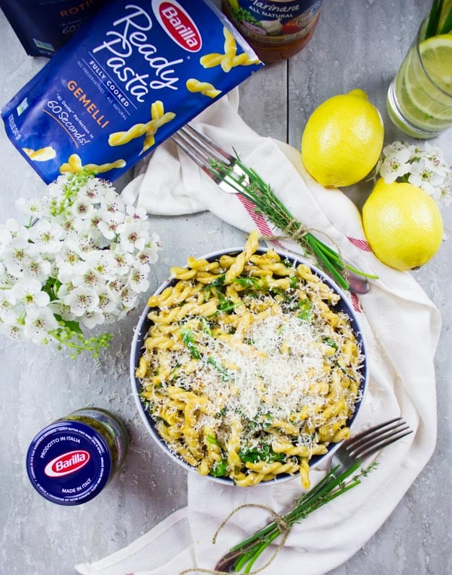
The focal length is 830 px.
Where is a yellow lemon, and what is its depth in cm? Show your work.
Position in the image: (343, 140)
Edge pixels: (323, 185), (362, 91)
Size in the image = sqrt((362 - 323)^2 + (185 - 91)^2) = 102 px
Actual size: about 8.2 cm
Depth = focal length * actual size / size in the image = 830 * 8.2 / 102 = 66.7 cm
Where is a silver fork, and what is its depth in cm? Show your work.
Position in the image: (228, 184)
Edge pixels: (178, 130), (368, 290)
Size in the image = sqrt((368 - 178)^2 + (290 - 130)^2) = 248 px
Actual size: about 20.9 cm
Depth = focal length * actual size / size in the image = 830 * 20.9 / 248 = 69.9 cm
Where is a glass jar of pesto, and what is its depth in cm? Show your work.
Position in the image: (77, 455)
Edge pixels: (36, 489), (120, 420)
Size in the image = sqrt((120 - 36)^2 + (489 - 420)^2) = 109 px
Actual size: about 8.5 cm
Depth = focal length * actual size / size in the image = 830 * 8.5 / 109 = 64.7 cm
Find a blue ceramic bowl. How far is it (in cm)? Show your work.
Position in the image: (143, 333)
Edge pixels: (132, 392), (360, 333)
Size in the image = sqrt((360 - 132)^2 + (392 - 333)^2) = 236 px
Actual size: about 18.3 cm
Depth = focal length * actual size / size in the image = 830 * 18.3 / 236 = 64.4 cm
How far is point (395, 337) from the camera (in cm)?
70.4
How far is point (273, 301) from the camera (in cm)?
63.9
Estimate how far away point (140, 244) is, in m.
0.619
